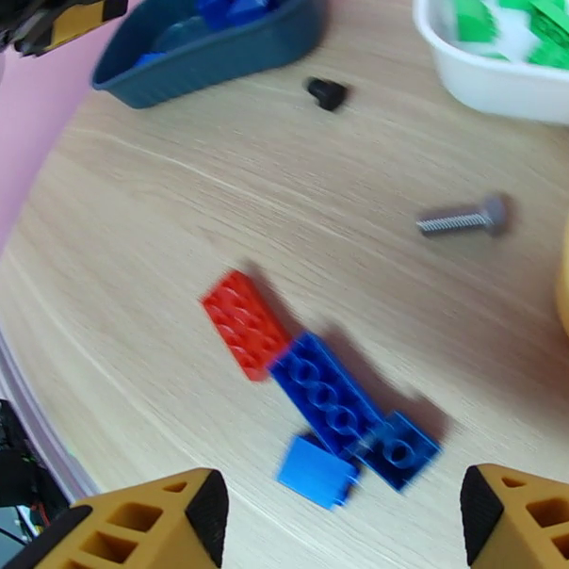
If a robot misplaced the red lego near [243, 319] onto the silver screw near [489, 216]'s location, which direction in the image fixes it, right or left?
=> Left
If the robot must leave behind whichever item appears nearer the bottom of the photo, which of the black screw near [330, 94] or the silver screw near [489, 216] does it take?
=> The black screw
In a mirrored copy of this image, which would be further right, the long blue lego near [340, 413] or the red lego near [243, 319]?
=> The red lego
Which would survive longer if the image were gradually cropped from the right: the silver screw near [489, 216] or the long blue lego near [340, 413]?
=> The long blue lego
